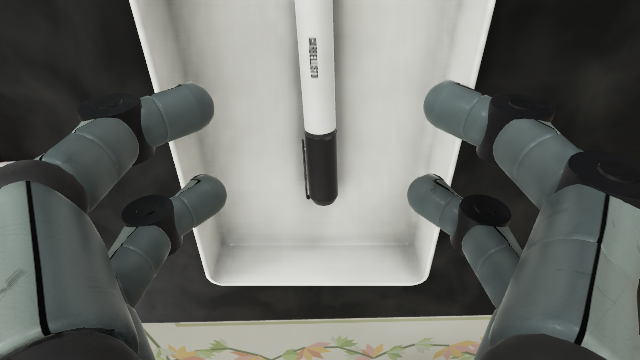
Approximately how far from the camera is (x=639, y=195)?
6.7 centimetres

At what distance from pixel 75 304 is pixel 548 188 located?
8.9 cm

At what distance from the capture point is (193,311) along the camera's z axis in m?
0.319

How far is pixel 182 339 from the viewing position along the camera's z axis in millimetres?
1075

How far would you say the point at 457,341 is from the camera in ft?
3.528

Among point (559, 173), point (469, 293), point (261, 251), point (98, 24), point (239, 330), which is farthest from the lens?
point (239, 330)

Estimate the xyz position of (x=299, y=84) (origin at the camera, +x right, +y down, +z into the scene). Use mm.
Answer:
(-11, -51, 198)

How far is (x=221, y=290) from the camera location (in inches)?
11.92

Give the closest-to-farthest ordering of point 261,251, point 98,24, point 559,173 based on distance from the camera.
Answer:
point 559,173 → point 98,24 → point 261,251

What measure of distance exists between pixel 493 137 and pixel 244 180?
0.164 m

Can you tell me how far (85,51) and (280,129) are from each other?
0.353ft

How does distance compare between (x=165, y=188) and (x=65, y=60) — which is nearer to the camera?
(x=65, y=60)

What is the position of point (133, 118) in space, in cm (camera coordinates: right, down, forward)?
(-5.1, -1.7, 10.1)

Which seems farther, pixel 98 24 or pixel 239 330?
pixel 239 330

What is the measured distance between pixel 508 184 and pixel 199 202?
0.647ft

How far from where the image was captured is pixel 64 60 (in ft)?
0.638

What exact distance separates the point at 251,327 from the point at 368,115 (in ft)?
3.182

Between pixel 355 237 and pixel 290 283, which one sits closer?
pixel 290 283

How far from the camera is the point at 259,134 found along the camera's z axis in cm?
21.6

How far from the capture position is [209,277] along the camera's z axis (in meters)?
0.233

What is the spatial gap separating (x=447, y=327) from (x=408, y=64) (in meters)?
1.015

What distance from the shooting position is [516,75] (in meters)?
0.198

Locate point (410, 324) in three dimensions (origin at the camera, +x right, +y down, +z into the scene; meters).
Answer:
(0.251, 0.401, 1.028)
